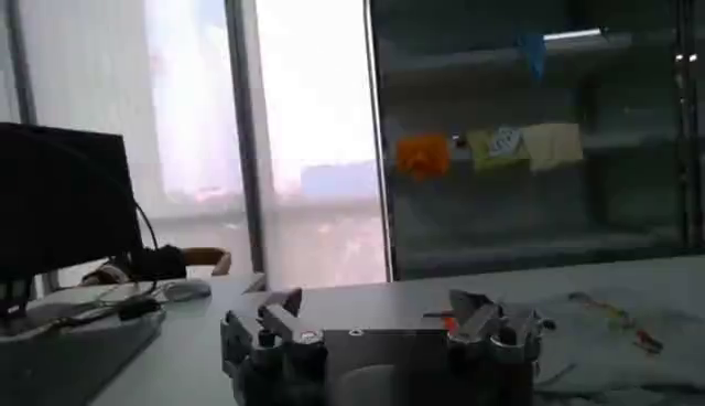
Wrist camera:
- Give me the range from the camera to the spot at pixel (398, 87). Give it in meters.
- Roughly 1.526 meters.
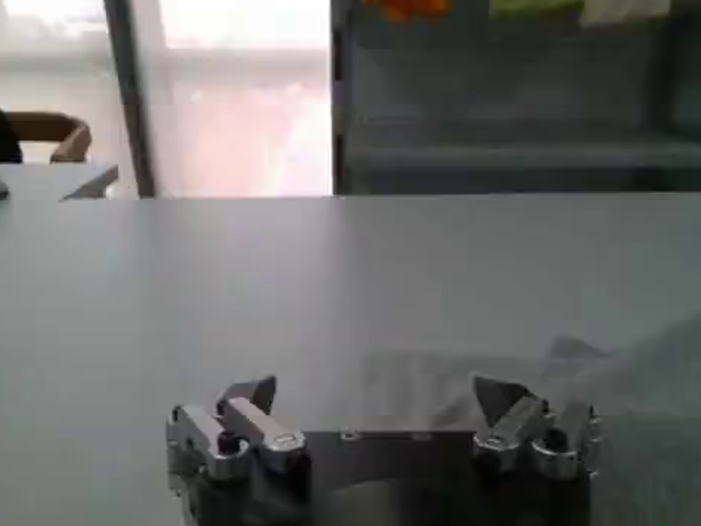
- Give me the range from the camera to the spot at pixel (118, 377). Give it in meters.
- Roughly 0.294 meters.
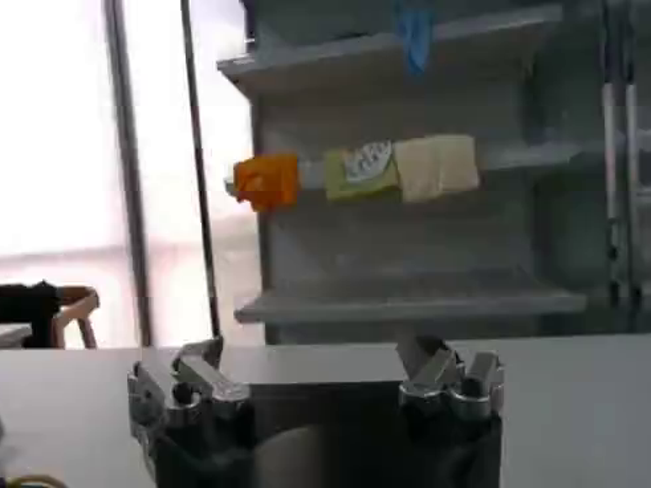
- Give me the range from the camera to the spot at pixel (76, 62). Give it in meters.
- Roughly 1.965 meters.
